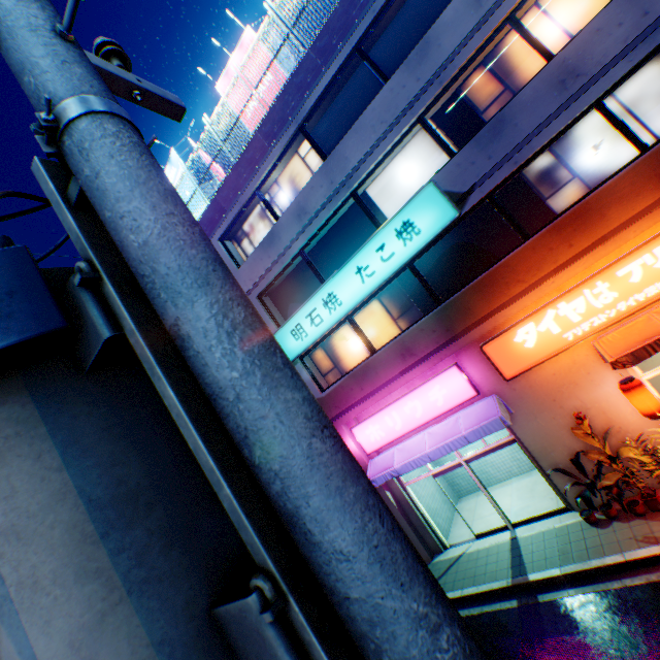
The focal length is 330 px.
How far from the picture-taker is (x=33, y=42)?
0.88m

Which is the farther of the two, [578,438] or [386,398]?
[386,398]

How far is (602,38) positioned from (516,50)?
1.90m

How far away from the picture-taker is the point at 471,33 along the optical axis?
27.3ft

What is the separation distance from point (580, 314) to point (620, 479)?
13.5ft

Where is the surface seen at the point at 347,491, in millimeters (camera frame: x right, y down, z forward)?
(34, 321, 656)

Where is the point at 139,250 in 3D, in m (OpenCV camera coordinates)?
(-0.44, -0.18, 0.76)

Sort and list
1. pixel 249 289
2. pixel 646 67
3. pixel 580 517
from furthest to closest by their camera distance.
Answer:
pixel 249 289 > pixel 580 517 > pixel 646 67

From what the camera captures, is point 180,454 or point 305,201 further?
point 305,201

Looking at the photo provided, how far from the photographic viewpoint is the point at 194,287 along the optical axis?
0.73 m

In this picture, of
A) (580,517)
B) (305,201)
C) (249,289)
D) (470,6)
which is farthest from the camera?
(249,289)

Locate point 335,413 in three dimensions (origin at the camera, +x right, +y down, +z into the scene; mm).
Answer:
(210, 3070, 12203)

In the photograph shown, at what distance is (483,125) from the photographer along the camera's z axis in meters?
9.06

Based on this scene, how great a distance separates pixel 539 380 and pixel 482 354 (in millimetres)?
1581

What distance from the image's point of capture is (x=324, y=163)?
10844 millimetres

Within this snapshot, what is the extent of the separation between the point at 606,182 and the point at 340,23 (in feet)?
28.5

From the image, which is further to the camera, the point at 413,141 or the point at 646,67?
the point at 413,141

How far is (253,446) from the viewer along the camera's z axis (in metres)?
0.67

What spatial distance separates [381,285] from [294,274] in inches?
156

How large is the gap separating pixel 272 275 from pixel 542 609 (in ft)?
39.7

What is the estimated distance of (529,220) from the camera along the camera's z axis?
8891 millimetres

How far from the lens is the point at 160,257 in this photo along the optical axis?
0.75m

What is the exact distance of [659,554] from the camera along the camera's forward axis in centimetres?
675
